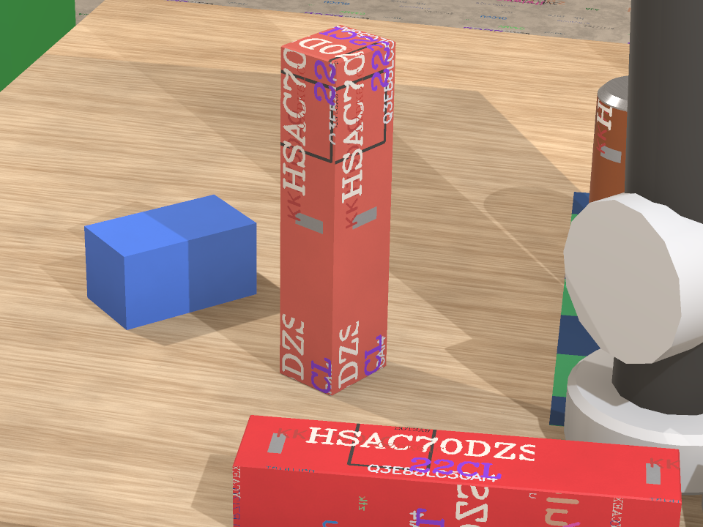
**Give me the range from the camera to the box at pixel column 335, row 206. Answer in millimetres. A rough figure will do. Say it as you would aloud.**
one thousand eighteen millimetres

**Give me the range from the camera to the block at pixel column 170, row 260. Answer in millimetres. A rough figure will do. Say it as you would aloud.**
one thousand one hundred thirty-one millimetres

**Give me the range from the camera to the spot at pixel column 696, row 438. Answer in millimetres. A rough figure will do. Say it as you would aloud.**
nine hundred sixty-seven millimetres

**Give me the range from the camera to the spot at pixel column 434, row 113. Answer in millimetres. A rough figure will do. Say it as you would aloud.**
one thousand four hundred forty-nine millimetres

**Give me the range from the camera to the spot at pixel column 326, row 96. Answer in millimetres. A rough figure will do. Say it as you would aloud.**
nine hundred ninety-five millimetres

**Give me the range from the camera to the spot at pixel column 20, row 45. Answer in millimetres. A rough figure will do. Say it as you would aloud.**
two thousand thirty-nine millimetres

**Range to the spot at pixel column 556, row 380 (millimetres)? A rough figure will do. Say it as you would aloud.**
one thousand eighty-six millimetres

